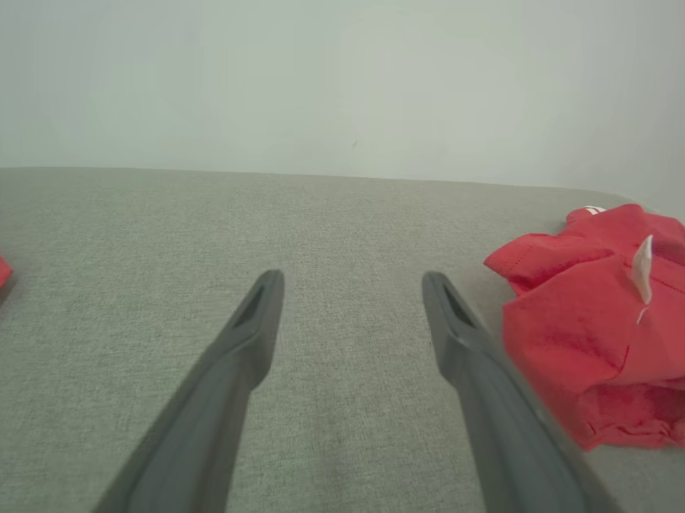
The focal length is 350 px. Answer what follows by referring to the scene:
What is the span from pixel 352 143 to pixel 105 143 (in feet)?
1.344

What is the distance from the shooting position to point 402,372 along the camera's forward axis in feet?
0.679

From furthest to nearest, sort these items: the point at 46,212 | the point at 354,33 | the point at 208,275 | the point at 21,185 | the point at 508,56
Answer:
the point at 508,56, the point at 354,33, the point at 21,185, the point at 46,212, the point at 208,275

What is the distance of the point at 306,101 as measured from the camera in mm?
592

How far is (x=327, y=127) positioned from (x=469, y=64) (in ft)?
0.907

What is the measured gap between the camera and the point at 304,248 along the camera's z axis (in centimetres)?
29.0

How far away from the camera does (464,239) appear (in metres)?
0.345

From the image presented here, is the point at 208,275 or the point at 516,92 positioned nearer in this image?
the point at 208,275

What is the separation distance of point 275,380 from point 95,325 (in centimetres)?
11.3

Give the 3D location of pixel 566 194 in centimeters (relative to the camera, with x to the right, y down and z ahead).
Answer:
(34.8, -9.6, 53.6)

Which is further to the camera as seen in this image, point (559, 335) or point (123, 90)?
point (123, 90)

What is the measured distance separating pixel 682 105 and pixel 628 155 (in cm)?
15.7

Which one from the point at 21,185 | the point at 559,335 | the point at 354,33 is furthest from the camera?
the point at 354,33

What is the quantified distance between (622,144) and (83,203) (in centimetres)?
103.8

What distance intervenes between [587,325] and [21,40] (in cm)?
71.5

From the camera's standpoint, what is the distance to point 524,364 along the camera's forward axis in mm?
202

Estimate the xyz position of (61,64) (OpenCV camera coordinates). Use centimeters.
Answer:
(-39.9, -27.4, 48.2)

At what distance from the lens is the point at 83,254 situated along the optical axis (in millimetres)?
252

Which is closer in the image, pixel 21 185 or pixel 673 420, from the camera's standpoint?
pixel 673 420

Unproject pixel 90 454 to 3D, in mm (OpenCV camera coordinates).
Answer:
(-114, 90, 149)

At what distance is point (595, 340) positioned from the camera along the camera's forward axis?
18.1 centimetres

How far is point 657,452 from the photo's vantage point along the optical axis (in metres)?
0.194

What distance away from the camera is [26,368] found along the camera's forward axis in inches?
6.84
